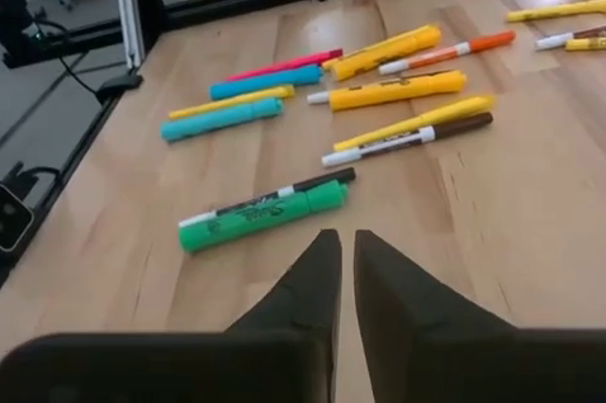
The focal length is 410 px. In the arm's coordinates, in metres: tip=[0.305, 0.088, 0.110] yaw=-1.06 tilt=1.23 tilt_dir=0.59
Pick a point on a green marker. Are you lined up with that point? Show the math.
Green marker: at (268, 216)
Where the gripper would land if it went straight down: below the image
Error right in the image ~ -0.065 m
Error up in the image ~ 0.132 m
Image right, in the arm's axes = (cos(yaw), sin(yaw)) = (cos(-1.06), sin(-1.06)) = (0.489, -0.872)
Image up, in the arm's axes = (-sin(yaw), cos(yaw)) = (0.872, 0.489)
Move = error right * image right + error up * image up = -0.065 * (0.489, -0.872) + 0.132 * (0.872, 0.489) = (0.083, 0.121) m
New position = tip + move = (0.305, 0.088) + (0.083, 0.121) = (0.388, 0.209) m
Distance to move = sqrt(0.083**2 + 0.121**2) = 0.147 m
Lined up (within 0.02 m)? 0.147 >= 0.02, so no
